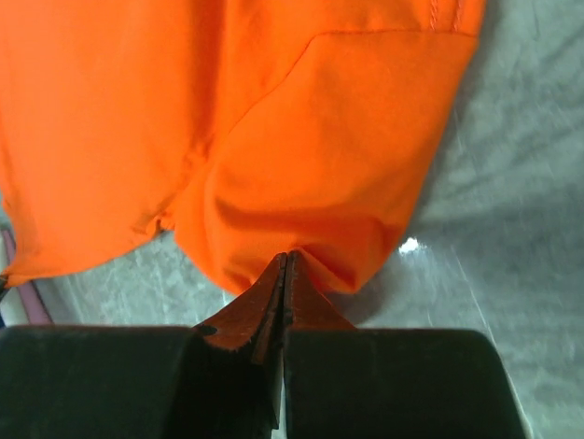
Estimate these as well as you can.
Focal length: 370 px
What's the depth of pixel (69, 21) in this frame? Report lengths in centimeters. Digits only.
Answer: 25.2
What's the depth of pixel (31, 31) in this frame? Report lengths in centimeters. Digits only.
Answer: 29.1
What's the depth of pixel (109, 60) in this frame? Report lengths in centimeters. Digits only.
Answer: 23.4
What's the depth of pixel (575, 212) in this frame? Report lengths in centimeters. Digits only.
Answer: 11.7
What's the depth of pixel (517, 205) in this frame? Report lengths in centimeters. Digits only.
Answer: 12.6
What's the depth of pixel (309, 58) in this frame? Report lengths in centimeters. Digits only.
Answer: 14.5
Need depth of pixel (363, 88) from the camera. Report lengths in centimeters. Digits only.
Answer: 13.7
